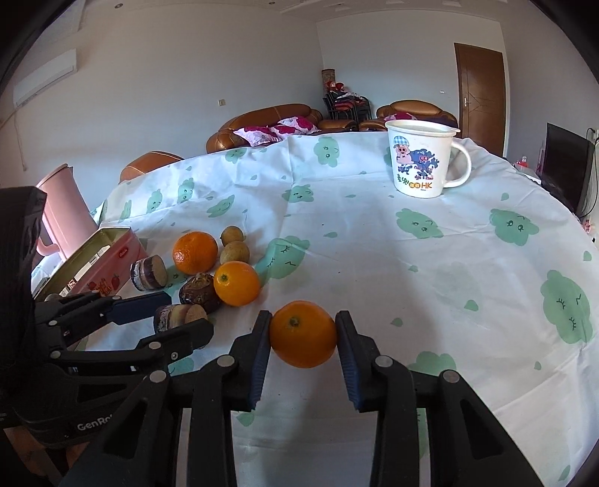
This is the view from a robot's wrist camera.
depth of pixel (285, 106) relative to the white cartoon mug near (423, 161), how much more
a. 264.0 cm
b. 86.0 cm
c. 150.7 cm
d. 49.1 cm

a. 264.0 cm

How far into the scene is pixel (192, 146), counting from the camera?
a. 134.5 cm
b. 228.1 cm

b. 228.1 cm

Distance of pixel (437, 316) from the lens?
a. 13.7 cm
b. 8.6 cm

a. 13.7 cm

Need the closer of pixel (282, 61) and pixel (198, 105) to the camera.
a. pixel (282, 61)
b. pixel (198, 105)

b. pixel (198, 105)

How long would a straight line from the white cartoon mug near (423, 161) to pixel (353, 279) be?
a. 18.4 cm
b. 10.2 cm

a. 18.4 cm

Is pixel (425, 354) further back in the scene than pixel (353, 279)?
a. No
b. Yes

a. No

